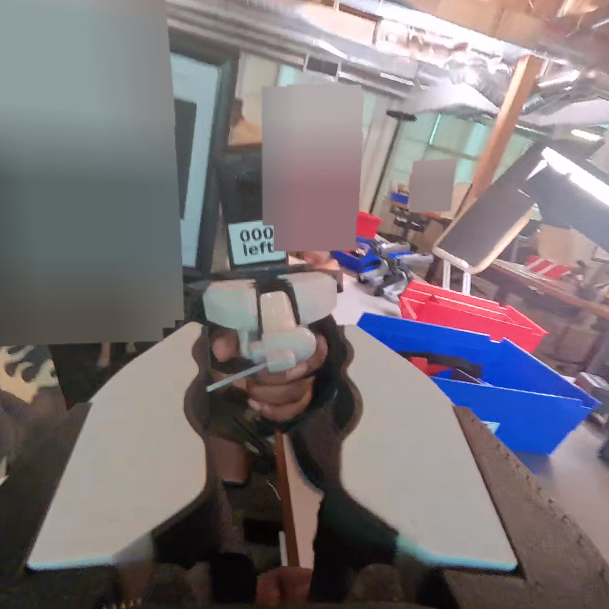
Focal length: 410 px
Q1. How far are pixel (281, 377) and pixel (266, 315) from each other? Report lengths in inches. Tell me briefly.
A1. roughly 3.7 inches

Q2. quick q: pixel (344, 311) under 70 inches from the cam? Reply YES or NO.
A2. YES

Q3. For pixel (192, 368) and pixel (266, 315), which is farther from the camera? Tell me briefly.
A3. Pixel (266, 315) is deeper.

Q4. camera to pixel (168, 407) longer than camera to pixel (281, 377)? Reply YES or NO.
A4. NO

